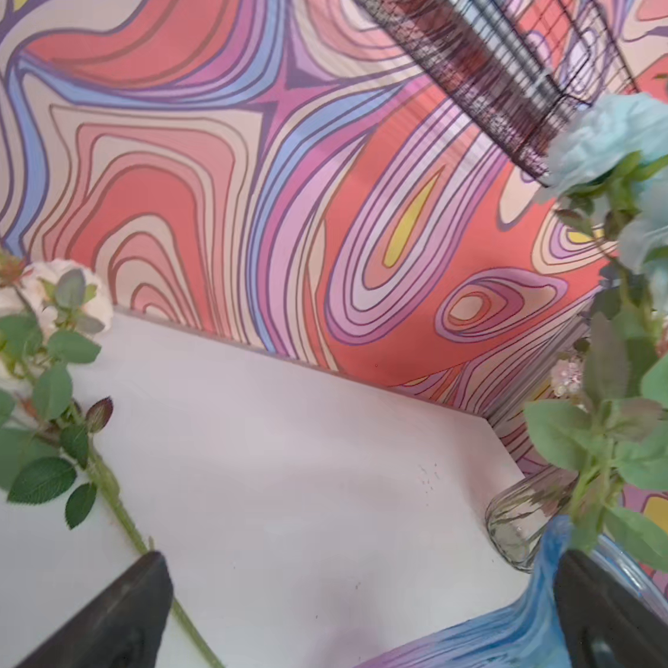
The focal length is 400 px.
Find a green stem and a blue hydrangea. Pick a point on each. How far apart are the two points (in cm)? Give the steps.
Green stem: pixel (99, 470), depth ≈ 29.8 cm
Blue hydrangea: pixel (625, 124), depth ≈ 20.5 cm
Gap in the image plane ≈ 38.5 cm
Depth gap = 29.8 - 20.5 = 9.3 cm
Total distance = √(gap in the image plane² + depth gap²) = √(38.5² + 9.3²) = 39.6 cm
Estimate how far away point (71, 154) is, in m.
0.393
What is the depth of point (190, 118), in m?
0.411
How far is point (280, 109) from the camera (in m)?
0.436
